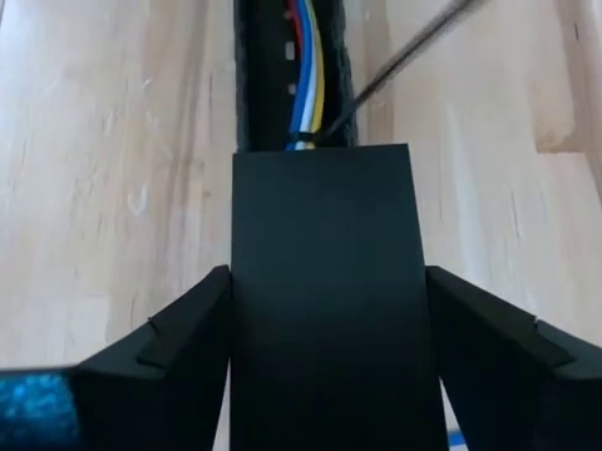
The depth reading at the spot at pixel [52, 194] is 21.2 cm.
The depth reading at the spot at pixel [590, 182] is 20.5 cm.
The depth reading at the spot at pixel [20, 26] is 23.7 cm.
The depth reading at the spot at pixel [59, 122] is 22.2 cm.
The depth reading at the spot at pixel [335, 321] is 9.5 cm.
